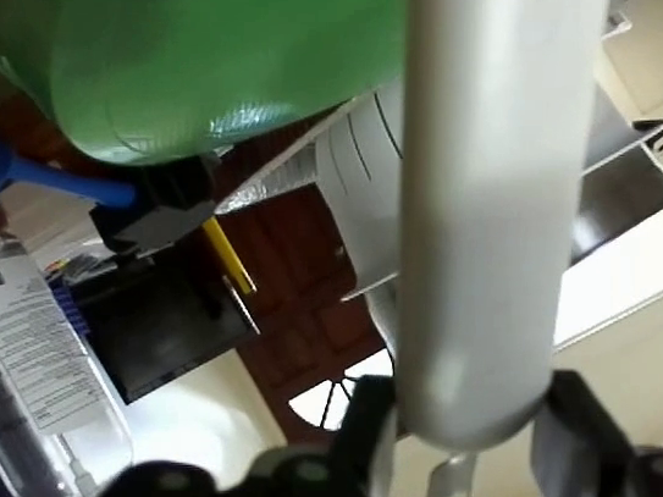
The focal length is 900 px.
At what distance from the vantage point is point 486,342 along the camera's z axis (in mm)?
146

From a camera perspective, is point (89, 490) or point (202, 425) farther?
point (202, 425)

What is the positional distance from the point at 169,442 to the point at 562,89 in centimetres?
316.0

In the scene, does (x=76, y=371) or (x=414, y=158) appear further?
(x=76, y=371)

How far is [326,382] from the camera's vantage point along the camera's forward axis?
372.5 cm

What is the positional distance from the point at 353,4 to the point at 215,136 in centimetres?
9.1

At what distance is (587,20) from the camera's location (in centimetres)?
12.5

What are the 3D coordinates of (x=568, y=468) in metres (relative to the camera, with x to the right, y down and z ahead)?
(0.039, 0.036, 0.147)

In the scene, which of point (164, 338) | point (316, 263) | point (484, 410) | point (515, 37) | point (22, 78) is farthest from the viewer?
point (316, 263)

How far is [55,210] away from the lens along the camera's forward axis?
0.62 metres

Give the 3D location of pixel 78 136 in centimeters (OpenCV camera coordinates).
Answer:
(-9.4, -4.1, 33.3)

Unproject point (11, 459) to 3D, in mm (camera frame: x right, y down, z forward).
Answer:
(-200, 132, 541)

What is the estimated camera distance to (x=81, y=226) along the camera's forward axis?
65.9 cm

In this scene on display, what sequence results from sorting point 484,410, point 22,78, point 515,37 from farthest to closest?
point 22,78
point 484,410
point 515,37

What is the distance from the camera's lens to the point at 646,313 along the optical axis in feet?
13.03

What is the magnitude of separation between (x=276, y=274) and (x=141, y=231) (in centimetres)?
308.0

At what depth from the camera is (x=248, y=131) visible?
39.5cm

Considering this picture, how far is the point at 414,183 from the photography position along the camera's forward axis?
138 mm

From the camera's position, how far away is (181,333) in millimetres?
2993

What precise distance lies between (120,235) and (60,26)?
384mm

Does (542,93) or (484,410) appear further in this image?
(484,410)

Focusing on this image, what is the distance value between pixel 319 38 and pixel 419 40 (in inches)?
8.35

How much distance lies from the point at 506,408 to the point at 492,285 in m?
0.03
